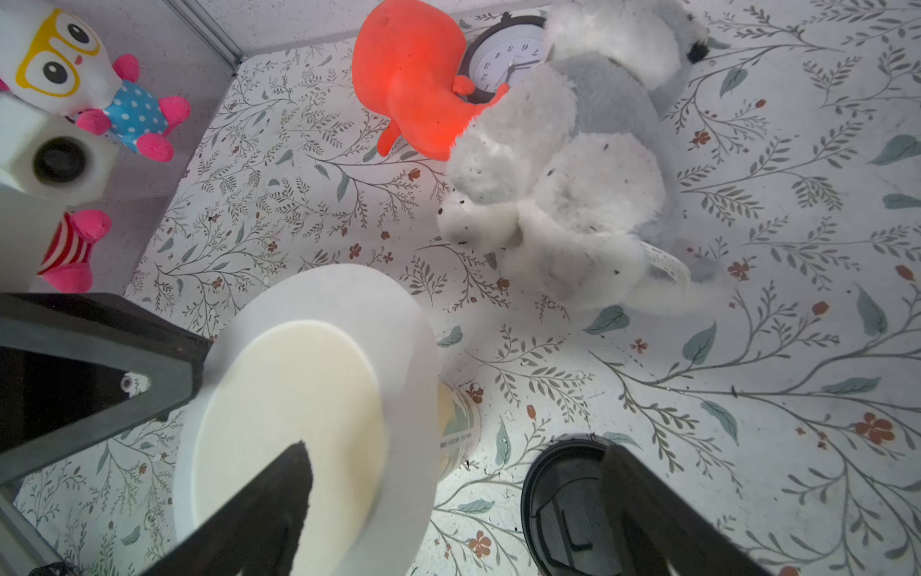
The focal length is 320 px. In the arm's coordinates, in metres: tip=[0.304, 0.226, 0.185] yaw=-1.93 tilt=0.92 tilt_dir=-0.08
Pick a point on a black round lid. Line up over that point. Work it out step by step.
Black round lid: pixel (564, 521)
Spot straight below the gripper: (536, 445)
Error right in the picture: about 0.016 m
Error up in the picture: about -0.040 m
Picture right, in the arm's axes = (cos(yaw), sin(yaw)) = (cos(-1.93), sin(-1.93)) = (-0.352, -0.936)
Picture up, in the arm's axes = (-sin(yaw), cos(yaw)) = (0.936, -0.352)
Move = error right * picture right + error up * picture up = 0.016 * (-0.352, -0.936) + (-0.040) * (0.936, -0.352) = (-0.043, -0.001) m
Target = tip + move = (0.304, 0.226) + (-0.043, -0.001) = (0.261, 0.225) m
Length of the move = sqrt((-0.043)^2 + (-0.001)^2) = 0.043 m
Lined up already (within 0.02 m)? 0.043 >= 0.02, so no
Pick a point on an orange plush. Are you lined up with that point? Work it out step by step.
Orange plush: pixel (410, 42)
Spot straight below the gripper: (536, 445)
Error right in the picture: about -0.077 m
Error up in the picture: about 0.327 m
Picture right, in the arm's axes = (cos(yaw), sin(yaw)) = (cos(-1.93), sin(-1.93)) = (-0.352, -0.936)
Picture up, in the arm's axes = (-sin(yaw), cos(yaw)) = (0.936, -0.352)
Move = error right * picture right + error up * picture up = -0.077 * (-0.352, -0.936) + 0.327 * (0.936, -0.352) = (0.333, -0.043) m
Target = tip + move = (0.304, 0.226) + (0.333, -0.043) = (0.637, 0.183) m
Length of the move = sqrt(0.333^2 + (-0.043)^2) = 0.336 m
Lined up (within 0.02 m)? 0.336 >= 0.02, so no
